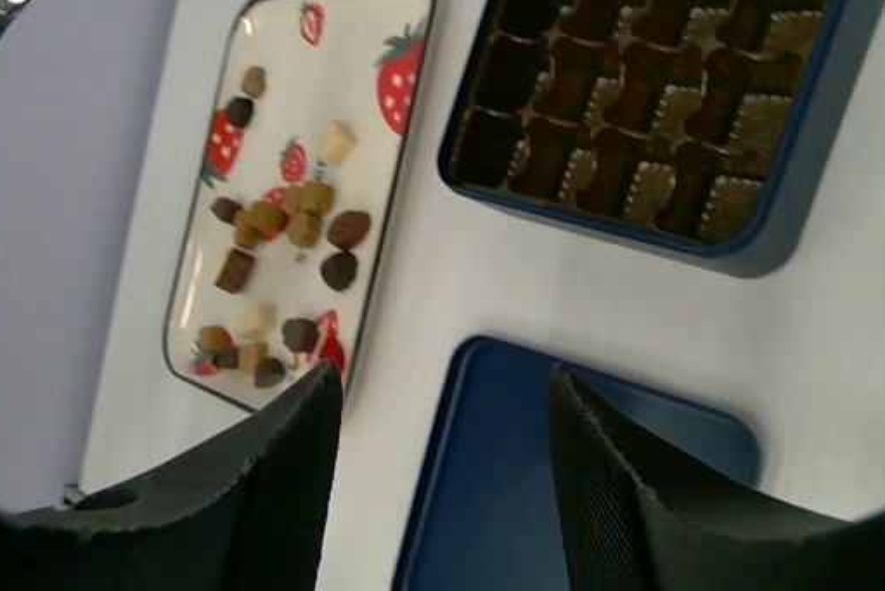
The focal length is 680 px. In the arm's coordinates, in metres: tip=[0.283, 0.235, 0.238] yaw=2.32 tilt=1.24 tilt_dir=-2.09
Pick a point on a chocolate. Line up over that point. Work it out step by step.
Chocolate: at (350, 229)
Where the gripper would land: (761, 431)
Error right in the image ≈ -0.256 m
Error up in the image ≈ 0.149 m
Image right, in the arm's axes = (cos(yaw), sin(yaw)) = (cos(2.32), sin(2.32)) = (-0.681, 0.732)
Image up, in the arm's axes = (-sin(yaw), cos(yaw)) = (-0.732, -0.681)
Move = error right · image right + error up · image up = -0.256 · (-0.681, 0.732) + 0.149 · (-0.732, -0.681) = (0.065, -0.289) m
Target = tip + move = (0.283, 0.235) + (0.065, -0.289) = (0.348, -0.054) m
Distance to move = √(0.065² + (-0.289)²) = 0.296 m
Lined up already (within 0.02 m)? 0.296 ≥ 0.02, so no
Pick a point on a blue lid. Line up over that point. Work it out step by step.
Blue lid: at (480, 581)
Where the gripper would land: (761, 431)
Error right in the image ≈ -0.164 m
Error up in the image ≈ -0.080 m
Image right, in the arm's axes = (cos(yaw), sin(yaw)) = (cos(2.32), sin(2.32)) = (-0.681, 0.732)
Image up, in the arm's axes = (-sin(yaw), cos(yaw)) = (-0.732, -0.681)
Move = error right · image right + error up · image up = -0.164 · (-0.681, 0.732) + (-0.080) · (-0.732, -0.681) = (0.170, -0.066) m
Target = tip + move = (0.283, 0.235) + (0.170, -0.066) = (0.453, 0.169) m
Distance to move = √(0.170² + (-0.066)²) = 0.182 m
Lined up already (within 0.02 m)? 0.182 ≥ 0.02, so no
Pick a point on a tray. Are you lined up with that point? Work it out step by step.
Tray: at (307, 130)
Where the gripper would land: (761, 431)
Error right in the image ≈ -0.321 m
Error up in the image ≈ 0.252 m
Image right, in the arm's axes = (cos(yaw), sin(yaw)) = (cos(2.32), sin(2.32)) = (-0.681, 0.732)
Image up, in the arm's axes = (-sin(yaw), cos(yaw)) = (-0.732, -0.681)
Move = error right · image right + error up · image up = -0.321 · (-0.681, 0.732) + 0.252 · (-0.732, -0.681) = (0.034, -0.407) m
Target = tip + move = (0.283, 0.235) + (0.034, -0.407) = (0.317, -0.172) m
Distance to move = √(0.034² + (-0.407)²) = 0.408 m
Lined up (within 0.02 m)? 0.408 ≥ 0.02, so no
